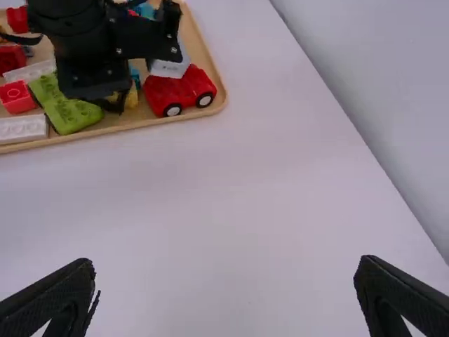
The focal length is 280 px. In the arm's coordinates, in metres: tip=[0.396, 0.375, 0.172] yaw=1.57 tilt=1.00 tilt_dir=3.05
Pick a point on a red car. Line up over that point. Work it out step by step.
Red car: pixel (179, 91)
Where the gripper would land: (199, 314)
Error right in the image ≈ -0.040 m
Error up in the image ≈ 0.260 m
Image right, in the arm's axes = (cos(yaw), sin(yaw)) = (cos(1.57), sin(1.57)) = (0.001, 1.000)
Image up, in the arm's axes = (-sin(yaw), cos(yaw)) = (-1.000, 0.001)
Move = error right · image right + error up · image up = -0.040 · (0.001, 1.000) + 0.260 · (-1.000, 0.001) = (-0.260, -0.040) m
Target = tip + move = (0.396, 0.375) + (-0.260, -0.040) = (0.136, 0.335) m
Distance to move = √((-0.260)² + (-0.040)²) = 0.263 m
Lined up already (within 0.02 m)? 0.263 ≥ 0.02, so no
